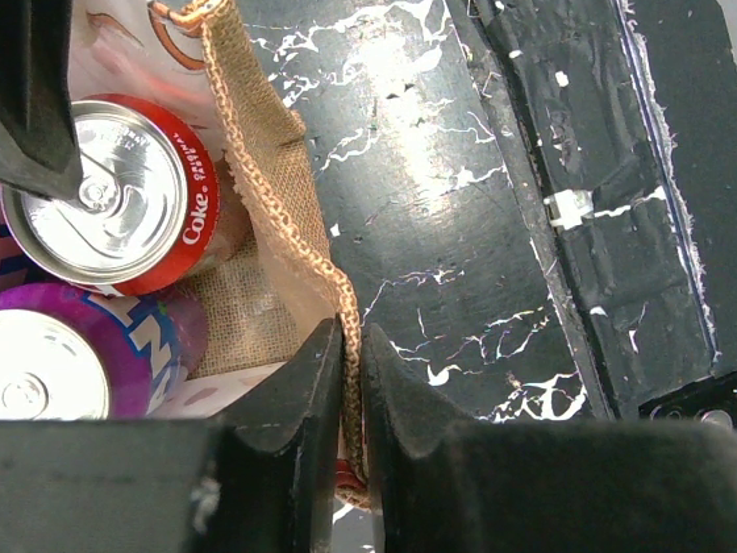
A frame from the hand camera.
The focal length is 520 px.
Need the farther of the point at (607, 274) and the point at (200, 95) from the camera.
point at (607, 274)
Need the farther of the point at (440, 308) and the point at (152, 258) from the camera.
point at (440, 308)
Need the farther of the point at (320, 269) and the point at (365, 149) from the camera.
point at (365, 149)
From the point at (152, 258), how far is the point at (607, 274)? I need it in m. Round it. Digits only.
0.24
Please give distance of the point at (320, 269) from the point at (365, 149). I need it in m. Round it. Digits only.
0.16
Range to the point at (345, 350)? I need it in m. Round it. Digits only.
0.13
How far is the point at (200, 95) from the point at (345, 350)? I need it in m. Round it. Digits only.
0.09
